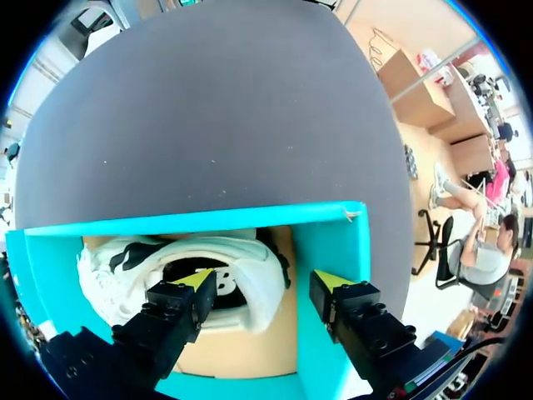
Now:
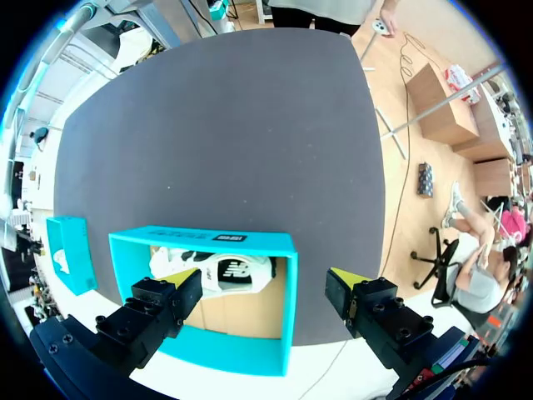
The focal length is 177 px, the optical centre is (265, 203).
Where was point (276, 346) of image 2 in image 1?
[295, 381]
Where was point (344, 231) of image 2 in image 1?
[371, 194]
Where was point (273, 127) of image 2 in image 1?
[252, 64]
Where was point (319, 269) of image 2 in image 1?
hidden
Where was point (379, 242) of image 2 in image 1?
[410, 207]
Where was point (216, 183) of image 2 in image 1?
[168, 139]
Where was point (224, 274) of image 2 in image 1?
hidden
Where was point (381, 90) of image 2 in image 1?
hidden
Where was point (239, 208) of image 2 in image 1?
[205, 171]
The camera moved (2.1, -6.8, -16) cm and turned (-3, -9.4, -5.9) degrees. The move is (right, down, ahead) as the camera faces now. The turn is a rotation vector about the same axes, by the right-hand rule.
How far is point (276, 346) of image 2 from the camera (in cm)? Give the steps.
In image 1: (295, 381)
Lens distortion: too large to triangulate
Depth by eye ≈ 33.8 cm
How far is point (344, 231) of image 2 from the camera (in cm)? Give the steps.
In image 1: (371, 194)
Lens distortion: too large to triangulate
Depth by eye ≈ 35.9 cm
